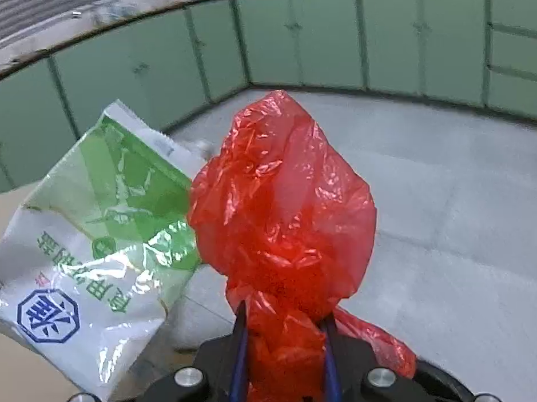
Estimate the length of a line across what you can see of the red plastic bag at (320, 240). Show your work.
Physical span ≈ 5.3 cm
Endpoints: (220, 272), (375, 224)
Span in the image = √((375 - 220)² + (272 - 224)²) = 162 px
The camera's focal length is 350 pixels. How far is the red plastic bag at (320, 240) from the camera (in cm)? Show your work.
Distance from the camera = focal length × physical span / span in the image = 350 × 5.3 / 162 = 11.5 cm
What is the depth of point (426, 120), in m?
1.65
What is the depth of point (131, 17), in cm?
149.6
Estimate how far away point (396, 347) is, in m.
0.12
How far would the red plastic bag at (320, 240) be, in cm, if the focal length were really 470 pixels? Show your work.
Distance from the camera = focal length × physical span / span in the image = 470 × 5.3 / 162 = 15.4 cm
